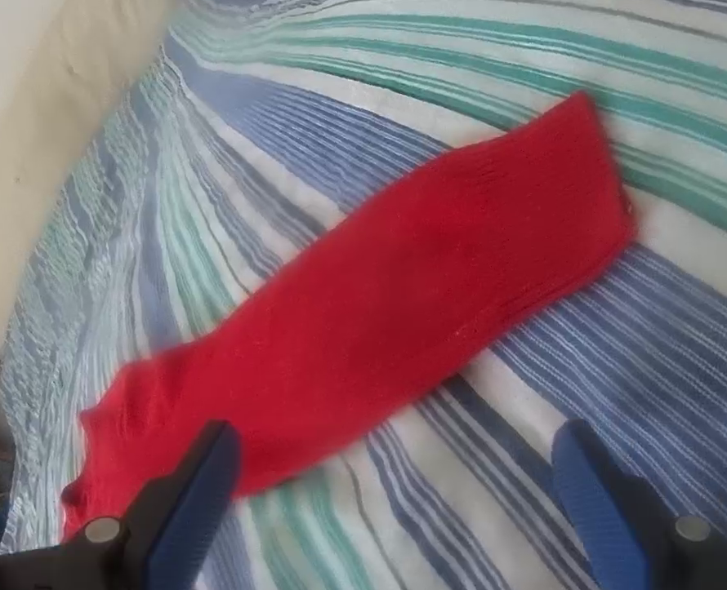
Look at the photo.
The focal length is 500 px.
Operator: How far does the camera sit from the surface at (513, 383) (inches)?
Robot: 5.8 in
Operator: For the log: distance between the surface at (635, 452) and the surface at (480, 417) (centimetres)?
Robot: 5.4 cm
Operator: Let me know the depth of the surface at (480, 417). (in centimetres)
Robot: 15.4 cm
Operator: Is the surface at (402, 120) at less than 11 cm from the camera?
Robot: No
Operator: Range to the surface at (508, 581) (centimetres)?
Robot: 12.3 cm
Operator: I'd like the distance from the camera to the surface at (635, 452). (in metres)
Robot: 0.110 m
